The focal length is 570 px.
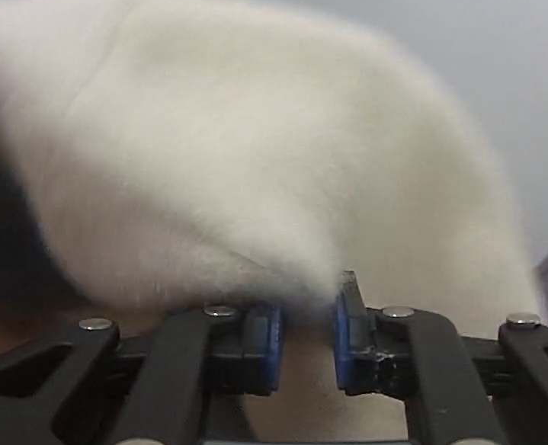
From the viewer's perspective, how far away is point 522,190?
1.687m

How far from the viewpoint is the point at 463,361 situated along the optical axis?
0.087 meters

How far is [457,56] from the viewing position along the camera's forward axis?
1505 mm

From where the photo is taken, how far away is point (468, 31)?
1474 millimetres

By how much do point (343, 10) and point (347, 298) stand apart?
1453 mm

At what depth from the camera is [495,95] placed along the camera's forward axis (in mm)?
1554

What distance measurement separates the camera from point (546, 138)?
1614 millimetres

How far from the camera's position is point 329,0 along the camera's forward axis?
143.7 centimetres

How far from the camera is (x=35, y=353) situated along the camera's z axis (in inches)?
3.60

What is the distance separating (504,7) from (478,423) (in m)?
1.625

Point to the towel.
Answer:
(197, 132)

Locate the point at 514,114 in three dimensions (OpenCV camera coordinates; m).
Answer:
(0.703, -0.307, 1.579)

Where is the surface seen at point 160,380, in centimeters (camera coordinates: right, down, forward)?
(-1.7, 2.4, 8.3)
